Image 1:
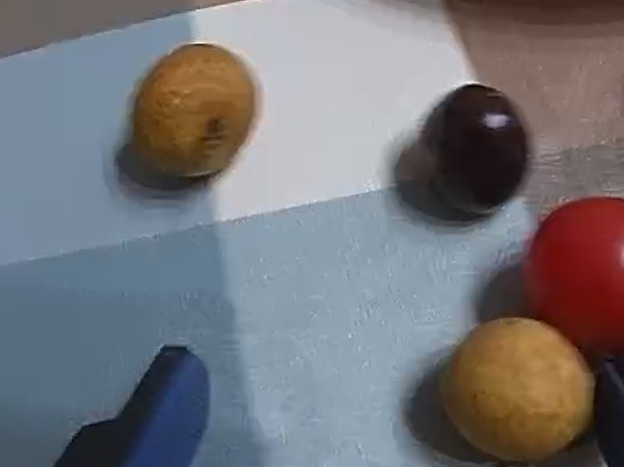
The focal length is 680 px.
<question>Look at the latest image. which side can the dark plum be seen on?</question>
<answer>Right</answer>
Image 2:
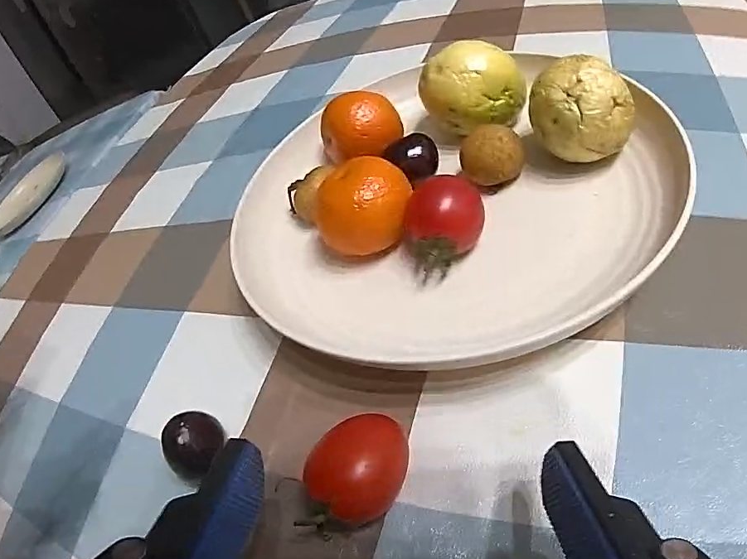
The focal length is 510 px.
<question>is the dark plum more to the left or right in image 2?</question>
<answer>Left</answer>
